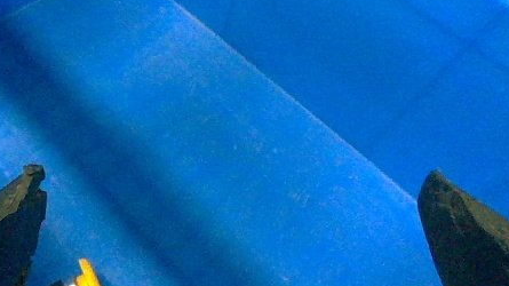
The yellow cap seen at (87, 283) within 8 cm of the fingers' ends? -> no
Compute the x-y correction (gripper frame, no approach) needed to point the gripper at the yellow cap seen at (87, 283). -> left by 6.2 cm, then down by 13.9 cm
